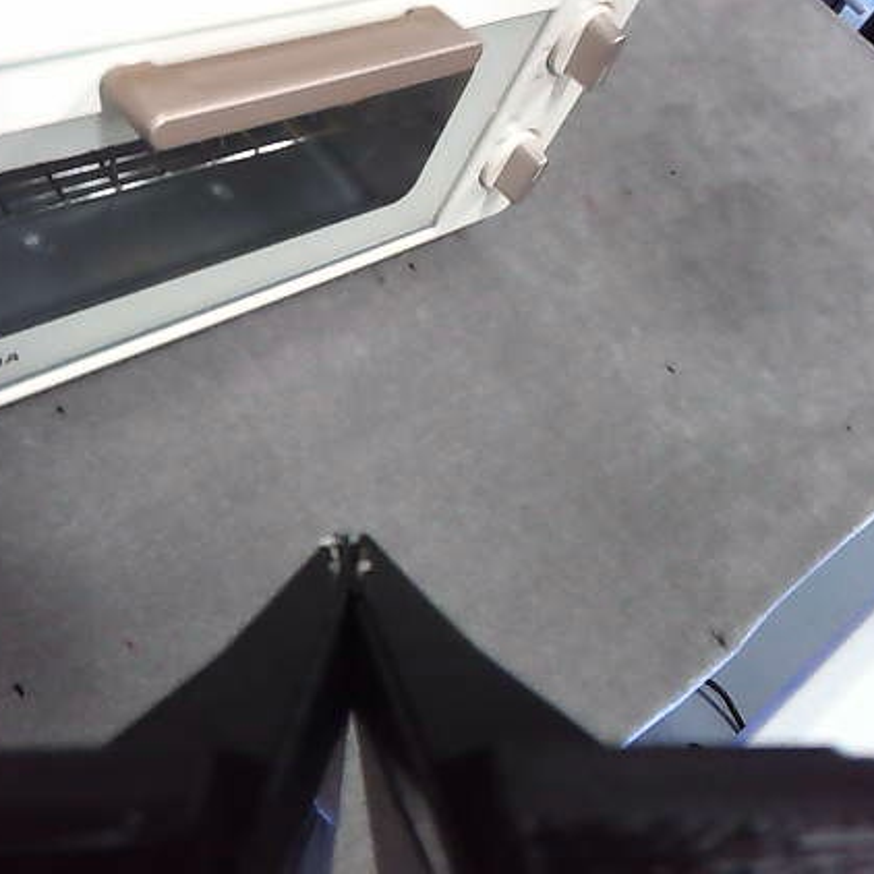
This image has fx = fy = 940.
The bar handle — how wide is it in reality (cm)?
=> 2.4 centimeters.
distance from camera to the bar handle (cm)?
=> 26.5 centimeters.
